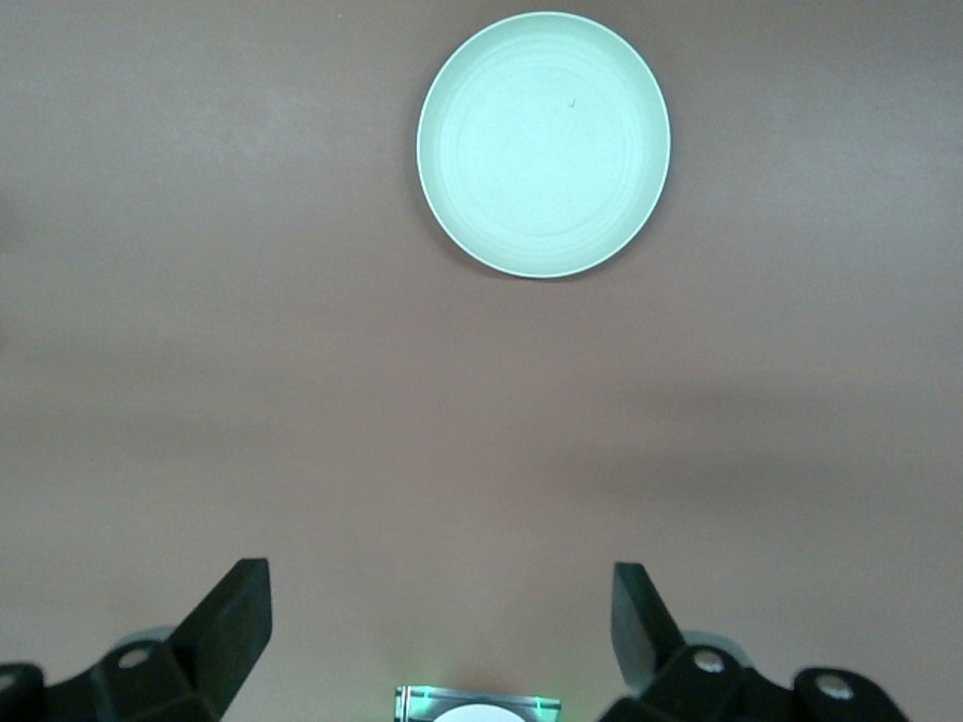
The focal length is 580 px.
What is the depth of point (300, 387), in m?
0.59
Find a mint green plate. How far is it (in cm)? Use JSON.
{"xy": [543, 143], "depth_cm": 53.4}
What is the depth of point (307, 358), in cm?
58.7
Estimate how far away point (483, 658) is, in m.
0.64
